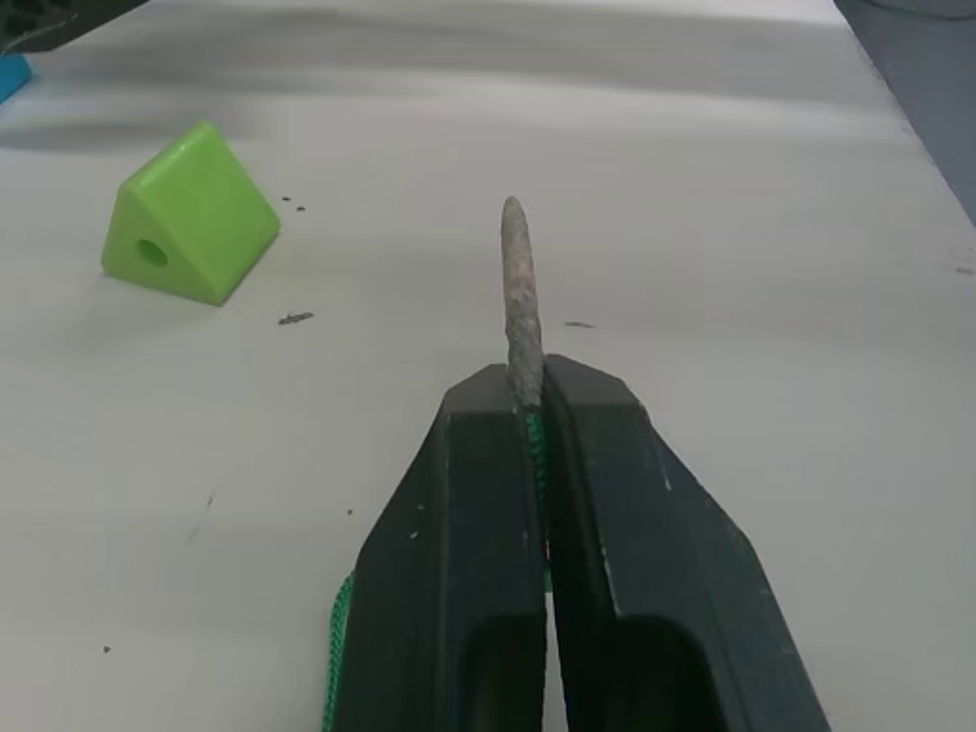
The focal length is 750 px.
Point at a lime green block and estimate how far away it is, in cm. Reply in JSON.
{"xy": [195, 222], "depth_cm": 16.1}
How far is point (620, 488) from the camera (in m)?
0.069
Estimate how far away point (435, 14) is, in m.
0.276
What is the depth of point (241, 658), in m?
0.113
